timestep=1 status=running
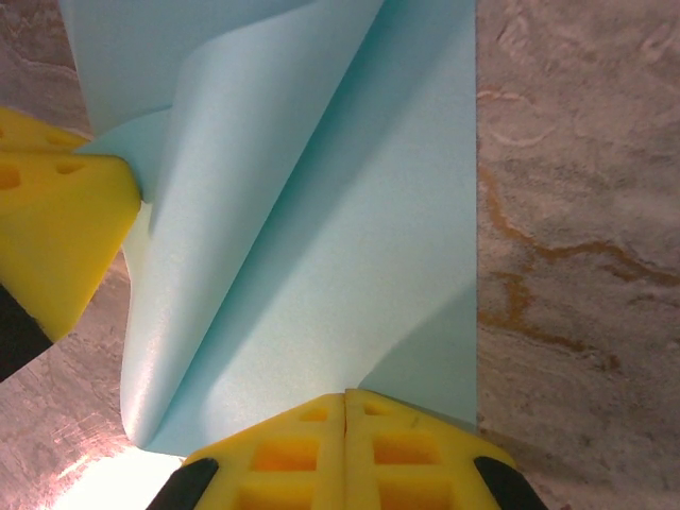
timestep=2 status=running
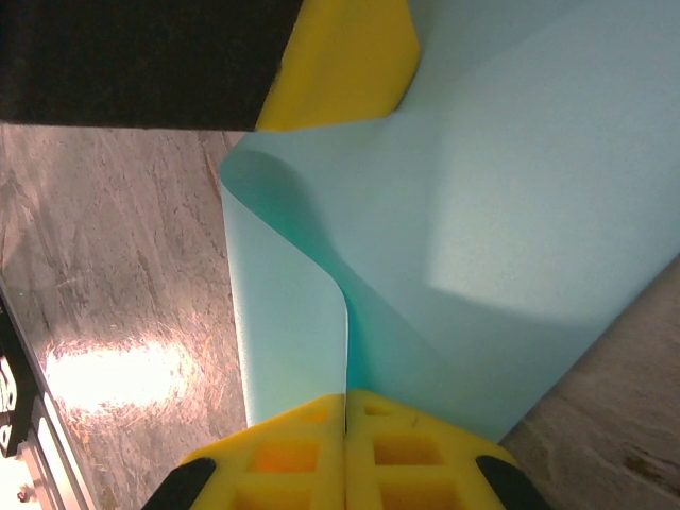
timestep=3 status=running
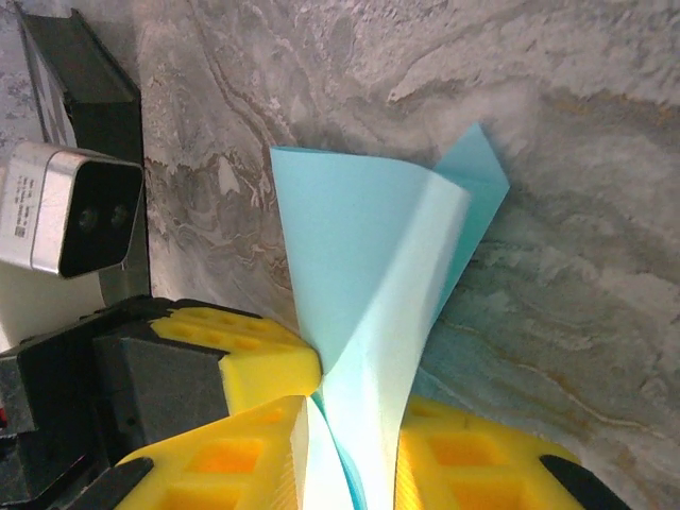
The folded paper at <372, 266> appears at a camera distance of 11.2 cm.
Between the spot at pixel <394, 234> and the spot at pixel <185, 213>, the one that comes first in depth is the spot at pixel <394, 234>.
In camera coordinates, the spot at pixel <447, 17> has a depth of 8.6 cm.
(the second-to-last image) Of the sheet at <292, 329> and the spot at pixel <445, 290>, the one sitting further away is the sheet at <292, 329>.
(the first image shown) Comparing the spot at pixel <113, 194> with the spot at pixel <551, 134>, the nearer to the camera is the spot at pixel <551, 134>.
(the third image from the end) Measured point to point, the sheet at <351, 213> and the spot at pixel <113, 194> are 5.6 cm apart.
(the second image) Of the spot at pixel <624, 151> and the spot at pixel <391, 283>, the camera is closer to the spot at pixel <624, 151>.
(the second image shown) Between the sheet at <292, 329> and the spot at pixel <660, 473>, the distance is 7.9 cm.
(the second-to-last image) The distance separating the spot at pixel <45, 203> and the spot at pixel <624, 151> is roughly 28.5 cm.
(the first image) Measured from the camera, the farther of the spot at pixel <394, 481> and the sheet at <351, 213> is the sheet at <351, 213>.
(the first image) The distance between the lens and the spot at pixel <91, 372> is 14.8 cm.
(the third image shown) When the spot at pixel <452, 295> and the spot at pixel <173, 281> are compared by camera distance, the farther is the spot at pixel <173, 281>.
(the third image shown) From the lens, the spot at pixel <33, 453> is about 12.1 cm away.
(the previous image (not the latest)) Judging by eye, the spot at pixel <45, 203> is 24.4 cm from the camera.
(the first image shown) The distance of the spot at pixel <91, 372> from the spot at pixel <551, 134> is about 16.1 cm.
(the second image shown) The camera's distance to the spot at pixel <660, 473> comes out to 6.4 cm.
